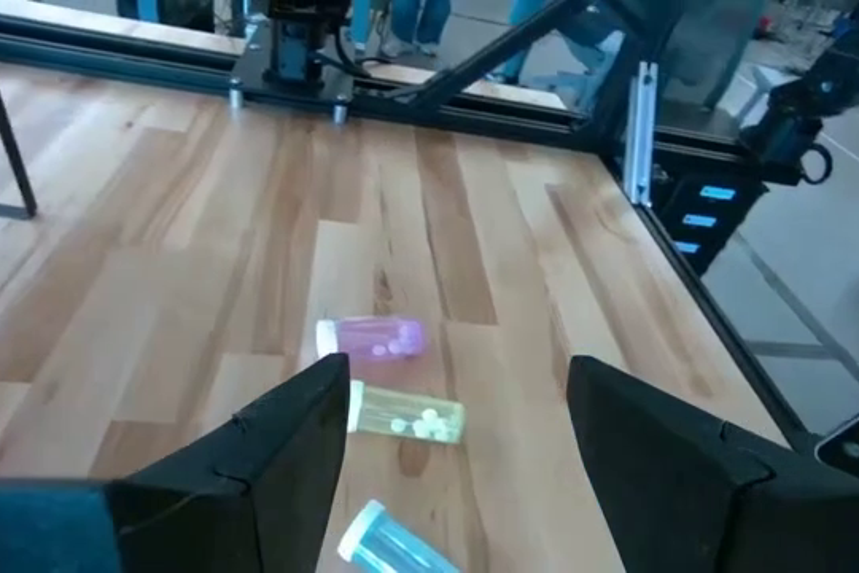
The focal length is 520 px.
- the lavender-pink bottle left or right of hand: left
